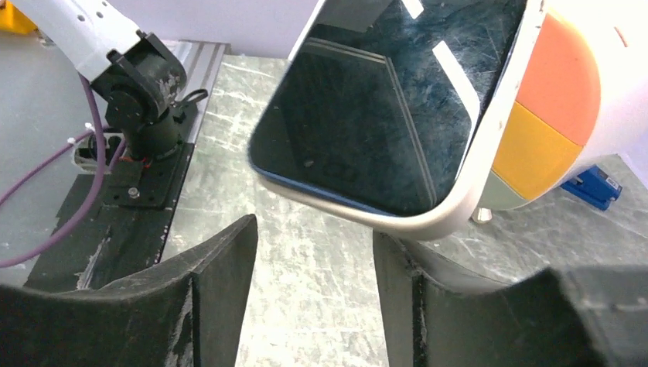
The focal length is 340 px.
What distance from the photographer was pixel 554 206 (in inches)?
18.81

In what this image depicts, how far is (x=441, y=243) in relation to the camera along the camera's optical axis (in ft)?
1.371

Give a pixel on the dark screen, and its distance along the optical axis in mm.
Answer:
[366,114], 93 mm

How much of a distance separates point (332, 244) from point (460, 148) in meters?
0.335

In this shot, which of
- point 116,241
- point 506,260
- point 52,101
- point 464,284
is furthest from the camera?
point 52,101

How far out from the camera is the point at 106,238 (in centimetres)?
37.4

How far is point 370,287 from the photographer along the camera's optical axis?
1.222 feet

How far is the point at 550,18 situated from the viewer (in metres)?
0.280

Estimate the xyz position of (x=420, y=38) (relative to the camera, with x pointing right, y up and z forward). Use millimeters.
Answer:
(28, 42, 96)

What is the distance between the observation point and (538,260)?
41.7cm

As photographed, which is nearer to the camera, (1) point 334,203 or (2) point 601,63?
(1) point 334,203

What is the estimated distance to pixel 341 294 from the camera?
1.194ft

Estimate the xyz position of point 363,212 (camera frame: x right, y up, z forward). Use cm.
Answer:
(1.0, -0.7, 8.3)

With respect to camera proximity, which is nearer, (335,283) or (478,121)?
(478,121)

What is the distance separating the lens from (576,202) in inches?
19.17

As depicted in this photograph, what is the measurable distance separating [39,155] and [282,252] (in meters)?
0.348

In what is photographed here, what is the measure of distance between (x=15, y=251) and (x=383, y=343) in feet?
1.298

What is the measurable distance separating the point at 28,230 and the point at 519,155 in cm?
53.4
